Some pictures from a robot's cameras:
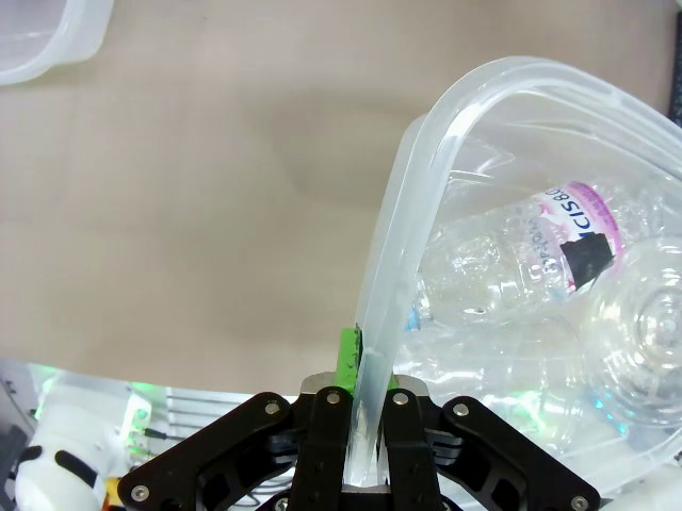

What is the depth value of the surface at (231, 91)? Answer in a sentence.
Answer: I'd say 26.8 centimetres.
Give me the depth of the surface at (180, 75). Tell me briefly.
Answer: Close to 25.5 centimetres.
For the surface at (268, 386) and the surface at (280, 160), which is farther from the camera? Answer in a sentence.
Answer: The surface at (268, 386) is the more distant one.
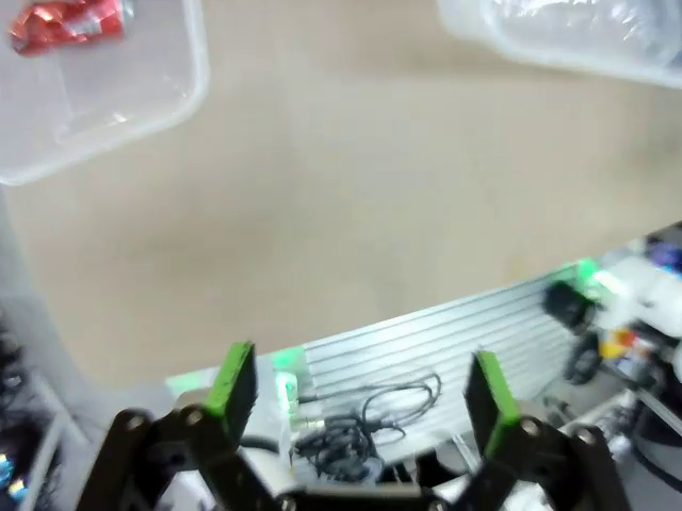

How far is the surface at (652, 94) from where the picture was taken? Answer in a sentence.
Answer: I'd say 45.3 centimetres.
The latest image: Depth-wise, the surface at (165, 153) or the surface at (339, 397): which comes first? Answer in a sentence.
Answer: The surface at (165, 153) is nearer the lens.
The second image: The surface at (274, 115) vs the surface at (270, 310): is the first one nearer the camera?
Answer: Yep.
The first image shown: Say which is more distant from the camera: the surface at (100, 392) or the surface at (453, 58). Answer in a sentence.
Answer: It's the surface at (100, 392).
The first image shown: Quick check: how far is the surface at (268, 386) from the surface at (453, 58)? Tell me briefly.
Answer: ~35.7 centimetres
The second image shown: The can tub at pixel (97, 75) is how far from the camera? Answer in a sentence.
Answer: Its depth is about 29.9 centimetres.
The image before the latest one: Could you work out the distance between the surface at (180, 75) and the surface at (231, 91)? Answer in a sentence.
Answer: I get 4.4 centimetres.
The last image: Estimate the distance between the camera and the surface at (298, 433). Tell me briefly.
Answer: 68.6 centimetres, roughly.
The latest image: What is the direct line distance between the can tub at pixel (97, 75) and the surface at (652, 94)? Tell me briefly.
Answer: Roughly 79.5 centimetres.
